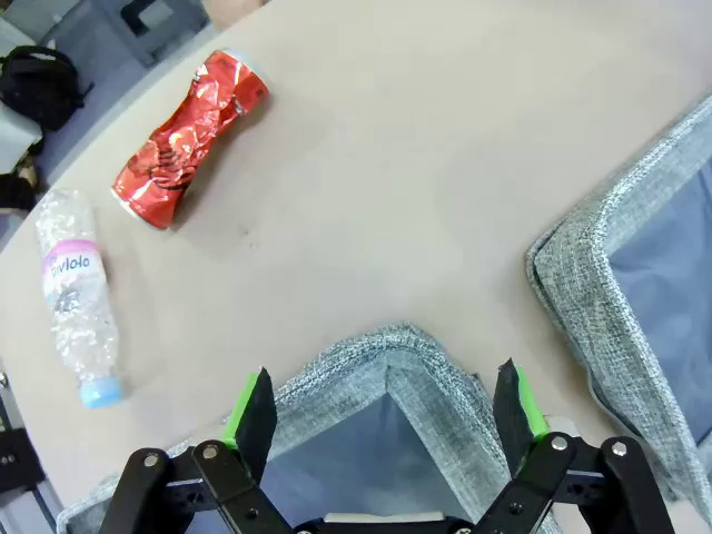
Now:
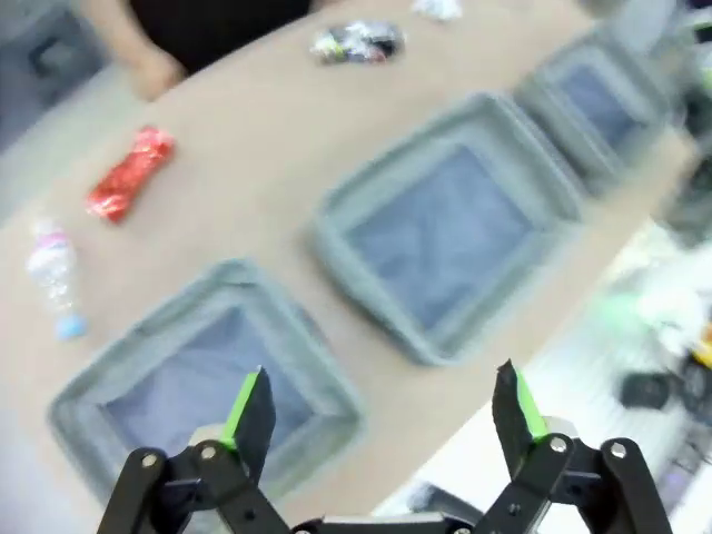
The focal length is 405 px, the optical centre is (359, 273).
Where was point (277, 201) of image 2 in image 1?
[464, 196]
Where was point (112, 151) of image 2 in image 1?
[168, 104]
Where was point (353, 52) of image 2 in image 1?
out of view
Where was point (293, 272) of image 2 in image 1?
[491, 337]
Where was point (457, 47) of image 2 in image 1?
out of view
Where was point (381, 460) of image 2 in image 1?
out of view
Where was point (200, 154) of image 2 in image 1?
[316, 101]
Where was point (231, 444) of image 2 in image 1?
on the gripper
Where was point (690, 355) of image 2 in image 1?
out of view
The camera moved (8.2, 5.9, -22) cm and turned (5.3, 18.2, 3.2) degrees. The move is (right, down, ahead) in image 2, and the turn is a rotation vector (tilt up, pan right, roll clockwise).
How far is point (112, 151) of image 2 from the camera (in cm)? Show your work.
In image 1: (168, 104)
Lens distortion: too large to triangulate
Estimated depth ≈ 45.4 cm
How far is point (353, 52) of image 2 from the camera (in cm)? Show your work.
In image 1: out of view, so can't triangulate
Estimated depth ≈ 50.2 cm
